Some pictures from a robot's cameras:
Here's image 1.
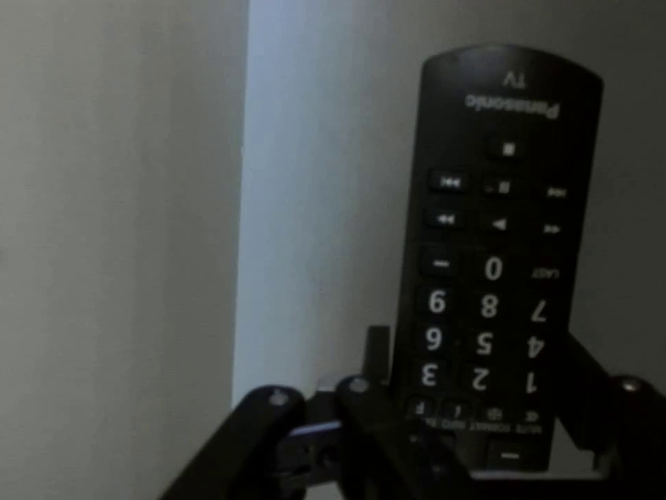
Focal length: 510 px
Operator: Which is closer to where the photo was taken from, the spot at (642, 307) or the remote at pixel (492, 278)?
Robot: Going with the remote at pixel (492, 278).
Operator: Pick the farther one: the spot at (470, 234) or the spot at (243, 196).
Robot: Probably the spot at (243, 196).
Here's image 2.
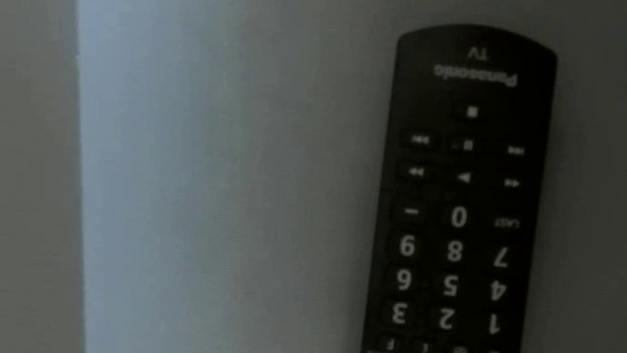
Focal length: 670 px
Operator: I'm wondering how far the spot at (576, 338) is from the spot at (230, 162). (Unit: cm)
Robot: 13.3 centimetres or so.
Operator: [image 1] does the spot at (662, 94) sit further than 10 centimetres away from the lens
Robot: yes
